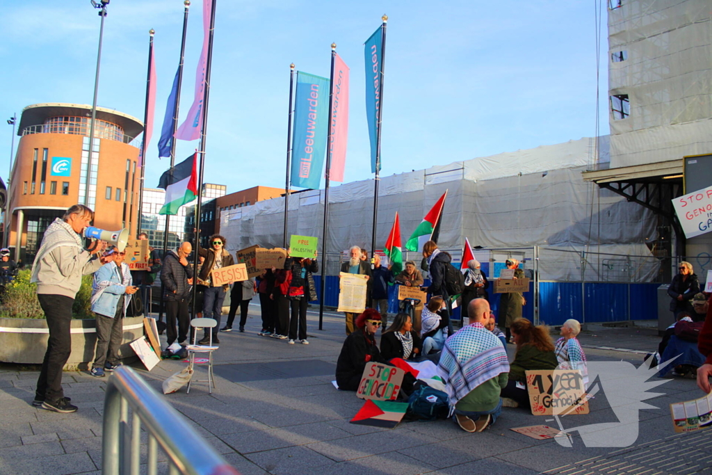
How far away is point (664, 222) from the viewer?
19734 mm

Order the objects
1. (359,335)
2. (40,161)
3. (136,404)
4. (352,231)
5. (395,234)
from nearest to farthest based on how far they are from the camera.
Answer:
(136,404)
(359,335)
(395,234)
(352,231)
(40,161)

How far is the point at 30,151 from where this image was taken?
60344 mm

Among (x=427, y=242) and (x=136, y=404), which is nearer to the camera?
(x=136, y=404)

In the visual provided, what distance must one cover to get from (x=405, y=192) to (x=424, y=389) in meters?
23.9

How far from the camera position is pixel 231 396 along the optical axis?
20.6 ft

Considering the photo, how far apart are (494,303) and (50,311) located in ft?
35.4

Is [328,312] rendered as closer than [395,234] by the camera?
No

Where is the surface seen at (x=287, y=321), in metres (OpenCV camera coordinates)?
(-1.43, 1.75, 11.49)

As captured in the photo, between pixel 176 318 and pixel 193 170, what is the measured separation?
293cm

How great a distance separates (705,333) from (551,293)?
426 inches

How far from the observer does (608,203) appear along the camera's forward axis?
2136cm

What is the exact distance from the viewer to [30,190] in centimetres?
5931

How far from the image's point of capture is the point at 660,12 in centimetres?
1892

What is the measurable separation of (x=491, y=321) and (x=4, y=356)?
6464 millimetres

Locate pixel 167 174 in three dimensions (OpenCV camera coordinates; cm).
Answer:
(-407, -137, 1191)

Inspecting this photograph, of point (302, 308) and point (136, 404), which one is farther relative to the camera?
point (302, 308)

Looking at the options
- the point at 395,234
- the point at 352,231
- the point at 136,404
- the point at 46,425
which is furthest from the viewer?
the point at 352,231

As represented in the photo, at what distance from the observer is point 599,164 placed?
21484 millimetres

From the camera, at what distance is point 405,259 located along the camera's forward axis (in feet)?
71.6

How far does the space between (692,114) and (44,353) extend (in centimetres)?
1894

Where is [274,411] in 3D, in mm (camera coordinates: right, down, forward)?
(-836, 1794, 5688)

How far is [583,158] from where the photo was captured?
76.0ft
